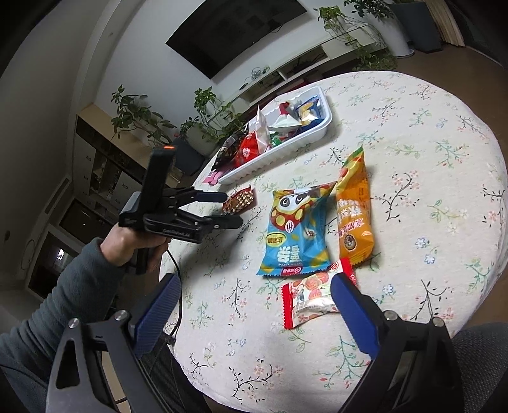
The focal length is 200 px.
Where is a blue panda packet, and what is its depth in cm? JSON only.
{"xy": [295, 231], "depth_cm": 17.7}
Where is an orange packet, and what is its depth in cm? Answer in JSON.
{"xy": [354, 206], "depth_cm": 15.3}
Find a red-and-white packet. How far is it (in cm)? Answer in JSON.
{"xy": [314, 299], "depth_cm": 14.2}
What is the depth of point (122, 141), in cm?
246.6
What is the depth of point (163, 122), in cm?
218.3
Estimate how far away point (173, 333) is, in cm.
25.7
